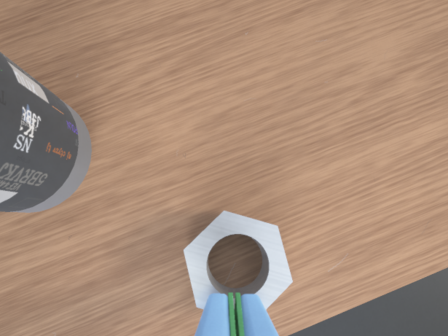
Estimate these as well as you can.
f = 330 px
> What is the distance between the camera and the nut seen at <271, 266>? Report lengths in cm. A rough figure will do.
13 cm.
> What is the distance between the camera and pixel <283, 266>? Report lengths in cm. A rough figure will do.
13 cm.
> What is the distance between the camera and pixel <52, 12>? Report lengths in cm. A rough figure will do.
17 cm.
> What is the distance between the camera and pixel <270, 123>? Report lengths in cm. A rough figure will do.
16 cm.
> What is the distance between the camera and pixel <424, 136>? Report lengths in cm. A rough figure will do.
16 cm.
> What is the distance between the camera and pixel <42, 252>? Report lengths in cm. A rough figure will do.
15 cm.
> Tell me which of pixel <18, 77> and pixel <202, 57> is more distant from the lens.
Probably pixel <202, 57>.
